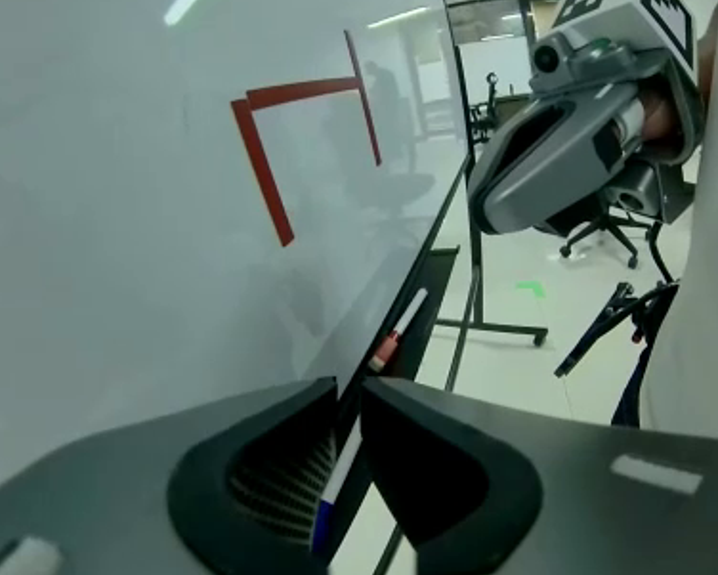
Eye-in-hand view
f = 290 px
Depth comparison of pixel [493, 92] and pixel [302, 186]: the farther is pixel [493, 92].
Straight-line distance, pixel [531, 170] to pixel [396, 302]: 215 millimetres.
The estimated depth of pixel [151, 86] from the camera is 78 millimetres.
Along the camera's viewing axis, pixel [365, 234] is 239 millimetres out.
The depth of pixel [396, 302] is 313 millimetres.
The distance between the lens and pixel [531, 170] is 113 millimetres.
